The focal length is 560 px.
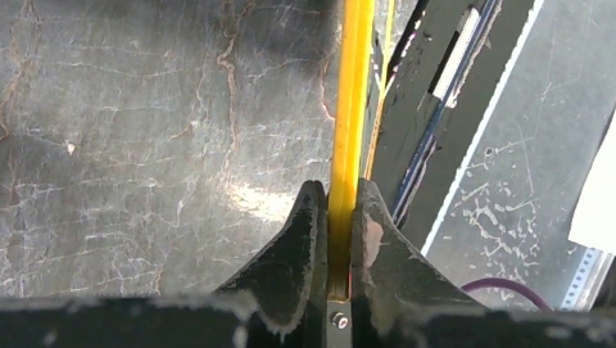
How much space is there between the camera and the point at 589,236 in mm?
647

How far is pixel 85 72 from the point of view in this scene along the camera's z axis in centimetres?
23.8

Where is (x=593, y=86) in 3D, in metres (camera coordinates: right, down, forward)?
(0.293, -0.089, 0.543)

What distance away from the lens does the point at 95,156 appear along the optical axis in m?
0.26

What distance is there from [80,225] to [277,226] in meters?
0.12

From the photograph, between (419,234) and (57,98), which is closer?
(57,98)

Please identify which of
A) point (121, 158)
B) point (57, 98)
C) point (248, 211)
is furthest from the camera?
point (248, 211)

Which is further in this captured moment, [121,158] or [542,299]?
[542,299]

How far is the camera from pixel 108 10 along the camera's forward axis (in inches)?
9.21

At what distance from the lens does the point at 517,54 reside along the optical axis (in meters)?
0.44

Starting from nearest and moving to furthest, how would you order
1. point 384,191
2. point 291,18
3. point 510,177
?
point 291,18 → point 384,191 → point 510,177

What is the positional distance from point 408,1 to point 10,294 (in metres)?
0.27

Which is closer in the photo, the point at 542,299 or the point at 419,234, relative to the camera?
the point at 419,234

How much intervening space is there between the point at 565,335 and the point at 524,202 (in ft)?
1.75

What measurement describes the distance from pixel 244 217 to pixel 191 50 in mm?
102

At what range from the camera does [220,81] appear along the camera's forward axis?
279 millimetres

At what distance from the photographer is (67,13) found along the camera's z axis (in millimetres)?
225

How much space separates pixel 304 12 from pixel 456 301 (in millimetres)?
244

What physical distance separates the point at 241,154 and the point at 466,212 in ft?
0.78

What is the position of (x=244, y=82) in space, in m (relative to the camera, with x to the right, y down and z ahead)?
(-0.033, -0.048, 0.288)

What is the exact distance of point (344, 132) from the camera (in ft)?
0.37

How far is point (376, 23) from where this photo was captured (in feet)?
1.07

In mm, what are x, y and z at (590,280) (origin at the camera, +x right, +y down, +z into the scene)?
(379, 142, 730)
